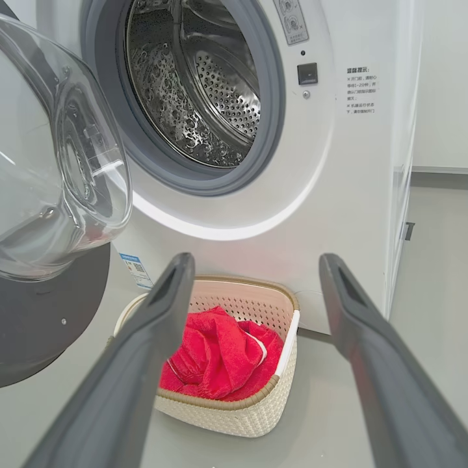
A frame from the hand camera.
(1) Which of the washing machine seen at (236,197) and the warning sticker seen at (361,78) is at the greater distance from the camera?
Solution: The washing machine
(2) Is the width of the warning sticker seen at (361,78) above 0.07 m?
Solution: Nope
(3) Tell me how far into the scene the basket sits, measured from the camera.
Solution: 0.638 m
